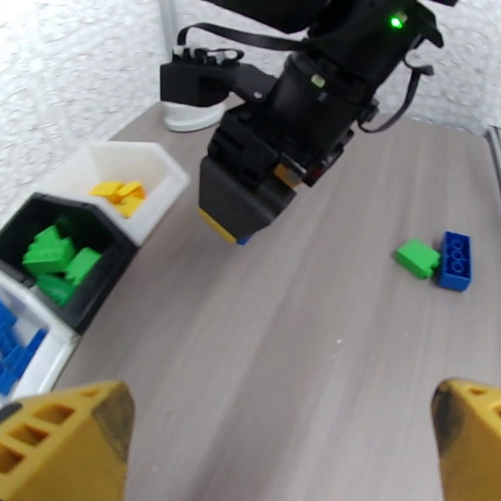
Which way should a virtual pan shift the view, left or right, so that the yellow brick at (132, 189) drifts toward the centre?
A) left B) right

A

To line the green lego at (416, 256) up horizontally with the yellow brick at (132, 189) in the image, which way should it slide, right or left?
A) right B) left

B

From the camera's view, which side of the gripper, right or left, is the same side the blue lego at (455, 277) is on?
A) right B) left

A

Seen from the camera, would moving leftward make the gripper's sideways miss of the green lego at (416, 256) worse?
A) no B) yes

B

